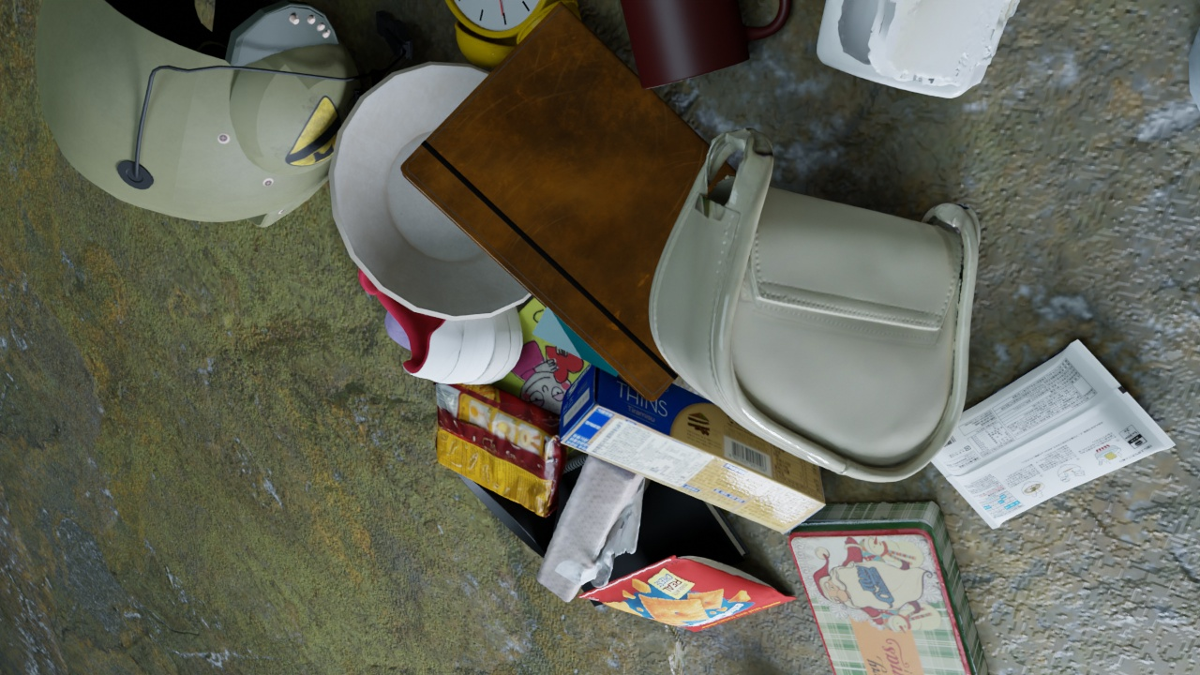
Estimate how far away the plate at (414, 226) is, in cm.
64.5
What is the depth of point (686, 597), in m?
0.747
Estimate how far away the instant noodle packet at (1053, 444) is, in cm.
57.6
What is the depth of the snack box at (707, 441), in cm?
64.8
